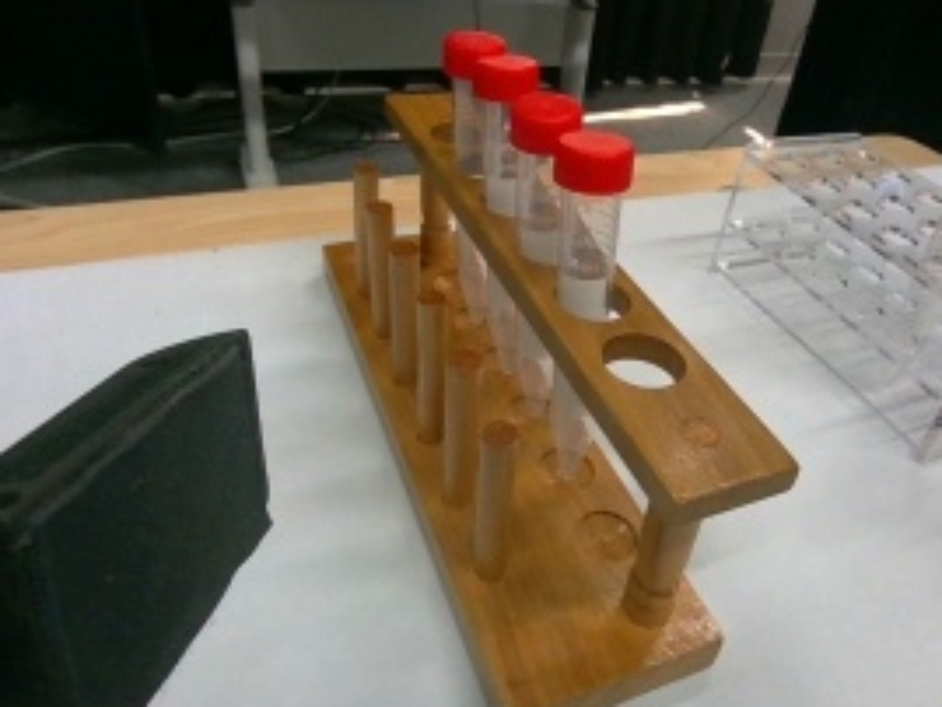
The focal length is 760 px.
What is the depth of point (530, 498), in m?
0.251
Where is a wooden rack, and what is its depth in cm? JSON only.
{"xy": [590, 624], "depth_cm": 21.6}
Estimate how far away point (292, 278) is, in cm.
36.0
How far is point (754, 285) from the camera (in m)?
0.407
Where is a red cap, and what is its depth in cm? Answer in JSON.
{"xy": [593, 152], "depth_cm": 19.2}
